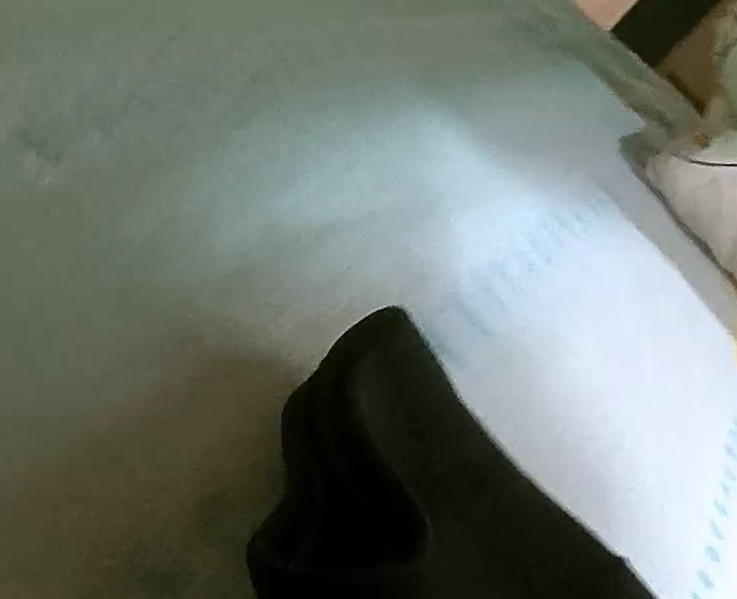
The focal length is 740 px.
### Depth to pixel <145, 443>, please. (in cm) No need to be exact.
Somewhere near 16 cm.

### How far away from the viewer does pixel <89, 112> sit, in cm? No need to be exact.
Pixel <89, 112> sits about 23 cm away.

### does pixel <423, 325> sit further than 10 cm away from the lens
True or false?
true

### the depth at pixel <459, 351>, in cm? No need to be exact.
26 cm from the camera.

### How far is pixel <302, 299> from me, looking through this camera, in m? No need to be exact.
0.23 m or so.

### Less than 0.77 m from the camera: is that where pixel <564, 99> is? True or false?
true

